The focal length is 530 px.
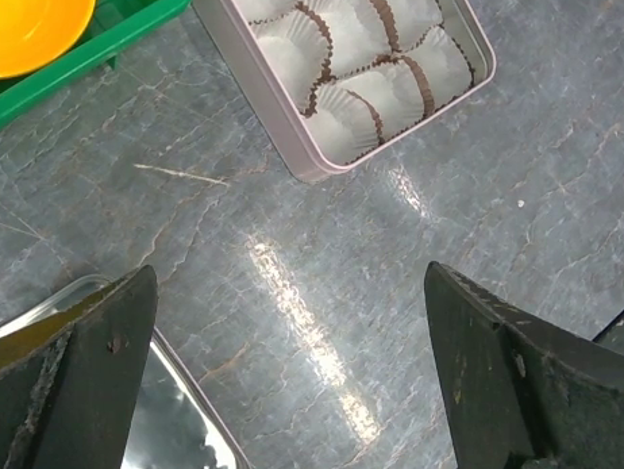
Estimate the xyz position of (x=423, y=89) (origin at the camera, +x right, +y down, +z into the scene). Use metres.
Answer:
(0.089, -0.115, 0.419)

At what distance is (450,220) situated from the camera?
1.504ft

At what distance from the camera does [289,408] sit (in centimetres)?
38.9

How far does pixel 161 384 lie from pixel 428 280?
0.262 meters

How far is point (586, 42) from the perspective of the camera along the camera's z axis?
54.7 cm

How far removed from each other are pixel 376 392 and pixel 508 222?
0.644ft

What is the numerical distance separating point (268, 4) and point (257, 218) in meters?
0.167

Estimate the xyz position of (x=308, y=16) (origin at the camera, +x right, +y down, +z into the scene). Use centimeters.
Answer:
(-0.3, -16.2, 38.5)

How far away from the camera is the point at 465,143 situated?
472 millimetres

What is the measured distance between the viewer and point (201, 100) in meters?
0.380

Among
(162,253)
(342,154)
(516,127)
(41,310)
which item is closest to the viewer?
(41,310)

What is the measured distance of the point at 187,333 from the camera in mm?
364

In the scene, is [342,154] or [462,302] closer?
[462,302]

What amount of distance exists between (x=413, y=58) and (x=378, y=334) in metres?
0.222

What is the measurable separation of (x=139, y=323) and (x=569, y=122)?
51.1 centimetres

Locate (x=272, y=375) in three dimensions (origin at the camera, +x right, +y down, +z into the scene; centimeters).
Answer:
(-2.9, 10.1, 38.6)

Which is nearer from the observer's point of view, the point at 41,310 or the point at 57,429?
the point at 57,429

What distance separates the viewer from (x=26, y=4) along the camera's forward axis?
0.311 m

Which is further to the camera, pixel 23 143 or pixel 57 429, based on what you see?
pixel 23 143

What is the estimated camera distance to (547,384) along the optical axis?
7.8 centimetres

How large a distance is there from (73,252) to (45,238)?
0.019 metres

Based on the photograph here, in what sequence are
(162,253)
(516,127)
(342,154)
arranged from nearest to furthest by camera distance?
1. (162,253)
2. (342,154)
3. (516,127)

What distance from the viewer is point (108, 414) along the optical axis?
0.365 ft
